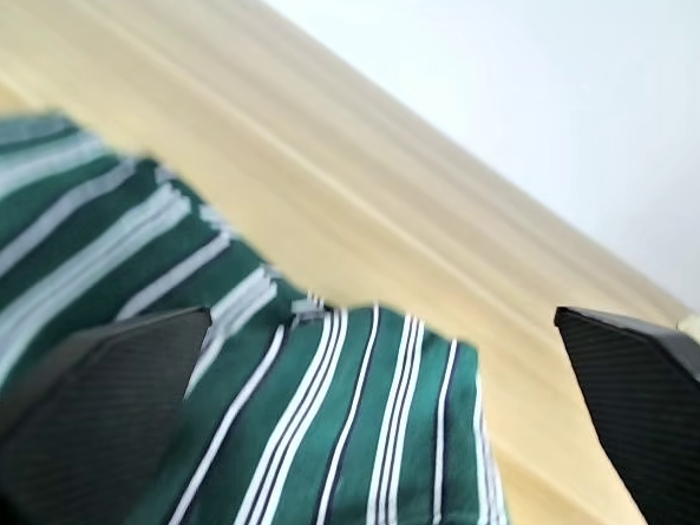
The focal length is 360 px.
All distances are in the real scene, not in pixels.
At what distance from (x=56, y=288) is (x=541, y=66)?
0.598 metres

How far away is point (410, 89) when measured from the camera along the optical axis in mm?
569

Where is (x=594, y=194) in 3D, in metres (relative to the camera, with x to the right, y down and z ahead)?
(0.379, -0.106, 0.564)

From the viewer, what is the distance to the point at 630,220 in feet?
1.852

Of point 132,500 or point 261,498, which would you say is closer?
point 132,500

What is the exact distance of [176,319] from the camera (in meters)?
0.084

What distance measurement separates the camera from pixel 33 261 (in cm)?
15.6

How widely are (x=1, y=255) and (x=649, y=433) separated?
0.716 ft

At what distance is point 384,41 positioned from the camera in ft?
1.799

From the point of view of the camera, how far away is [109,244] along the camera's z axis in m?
0.179

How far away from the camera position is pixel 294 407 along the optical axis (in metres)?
0.167

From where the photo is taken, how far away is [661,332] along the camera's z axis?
0.066 metres

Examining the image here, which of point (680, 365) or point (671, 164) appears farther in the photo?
point (671, 164)

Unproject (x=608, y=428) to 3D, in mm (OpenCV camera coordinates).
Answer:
(55, 36, 74)

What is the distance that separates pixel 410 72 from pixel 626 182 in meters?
0.363

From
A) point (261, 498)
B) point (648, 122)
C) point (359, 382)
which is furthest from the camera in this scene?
point (648, 122)

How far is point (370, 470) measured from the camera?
0.157 metres

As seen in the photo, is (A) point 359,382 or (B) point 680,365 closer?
(B) point 680,365

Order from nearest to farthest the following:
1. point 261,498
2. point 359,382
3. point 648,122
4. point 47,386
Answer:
point 47,386 < point 261,498 < point 359,382 < point 648,122

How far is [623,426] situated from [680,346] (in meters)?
0.019

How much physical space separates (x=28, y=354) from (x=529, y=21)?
2.026ft

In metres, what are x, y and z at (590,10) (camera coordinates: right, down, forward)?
(0.306, -0.321, 0.472)

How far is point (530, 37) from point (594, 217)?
0.285 m
